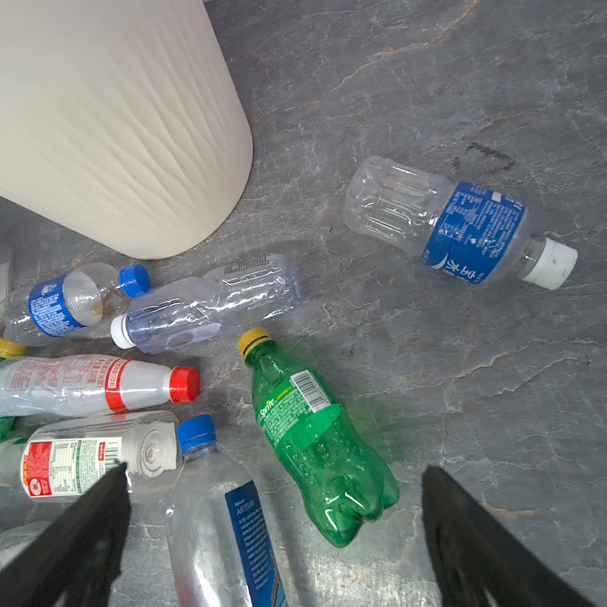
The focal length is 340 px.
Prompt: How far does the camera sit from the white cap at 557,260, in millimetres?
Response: approx. 232 mm

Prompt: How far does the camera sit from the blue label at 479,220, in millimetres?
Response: approx. 237 mm

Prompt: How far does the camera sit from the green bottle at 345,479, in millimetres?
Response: approx. 218 mm

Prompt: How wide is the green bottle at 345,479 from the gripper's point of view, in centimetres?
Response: approx. 5.6 cm

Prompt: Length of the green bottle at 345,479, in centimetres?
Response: approx. 15.7 cm

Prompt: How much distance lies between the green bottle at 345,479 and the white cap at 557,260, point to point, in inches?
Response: approx. 7.8 in

